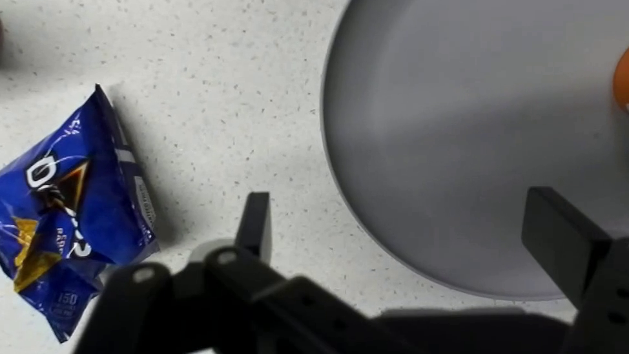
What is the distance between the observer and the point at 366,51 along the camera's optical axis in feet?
0.94

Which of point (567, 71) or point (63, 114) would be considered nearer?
point (567, 71)

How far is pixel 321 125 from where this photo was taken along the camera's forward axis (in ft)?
0.97

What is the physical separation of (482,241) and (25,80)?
13.20 inches

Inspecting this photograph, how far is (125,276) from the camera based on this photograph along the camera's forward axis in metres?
0.11

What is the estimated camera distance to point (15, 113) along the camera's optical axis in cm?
33.2

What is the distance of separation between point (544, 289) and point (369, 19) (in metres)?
0.22

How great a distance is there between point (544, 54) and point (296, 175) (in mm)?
174

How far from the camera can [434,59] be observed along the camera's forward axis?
11.39 inches

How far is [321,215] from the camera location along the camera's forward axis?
33.8 centimetres

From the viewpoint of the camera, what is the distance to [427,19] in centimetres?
28.1

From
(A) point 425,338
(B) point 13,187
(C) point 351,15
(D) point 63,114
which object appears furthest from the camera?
(D) point 63,114

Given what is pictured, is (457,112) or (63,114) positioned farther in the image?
(63,114)

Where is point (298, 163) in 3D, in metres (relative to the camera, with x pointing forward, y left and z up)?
(0.326, 0.011, 0.009)

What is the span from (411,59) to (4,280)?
36.3 cm

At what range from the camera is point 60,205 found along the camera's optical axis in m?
0.31

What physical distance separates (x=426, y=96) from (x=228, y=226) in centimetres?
16.8

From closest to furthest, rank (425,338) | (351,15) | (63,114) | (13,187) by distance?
(425,338), (351,15), (13,187), (63,114)

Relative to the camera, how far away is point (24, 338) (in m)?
0.41

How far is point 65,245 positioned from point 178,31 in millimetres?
158

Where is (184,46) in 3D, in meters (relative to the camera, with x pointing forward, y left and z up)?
(0.304, 0.085, 0.085)

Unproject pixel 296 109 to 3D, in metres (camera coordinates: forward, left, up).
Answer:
(0.312, 0.012, 0.045)

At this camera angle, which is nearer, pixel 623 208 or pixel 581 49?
pixel 581 49
